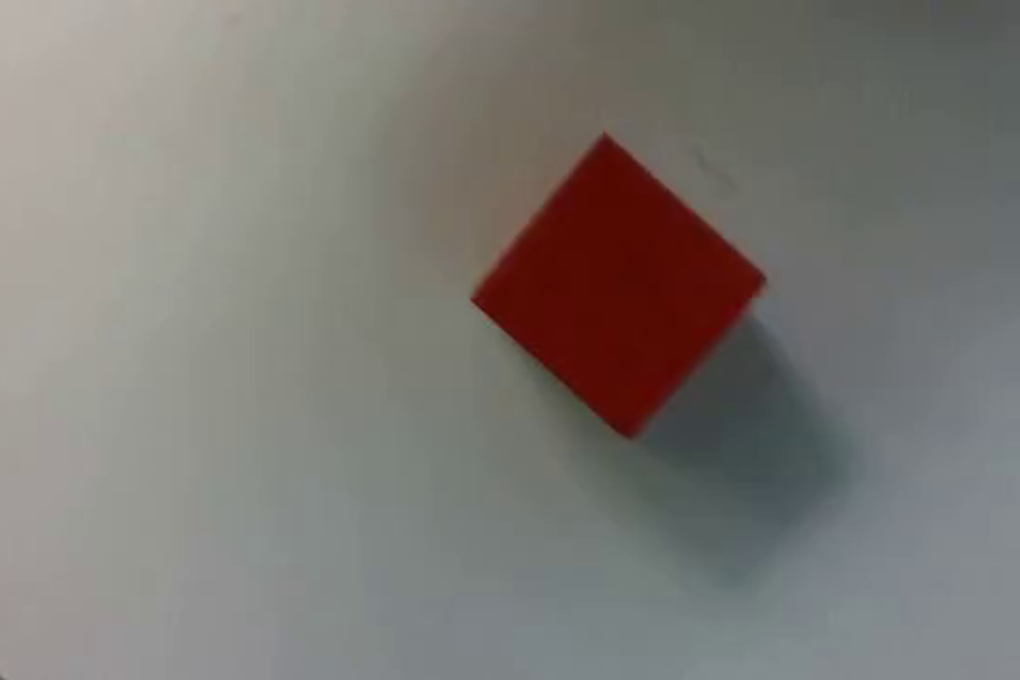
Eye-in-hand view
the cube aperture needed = 0.051 m
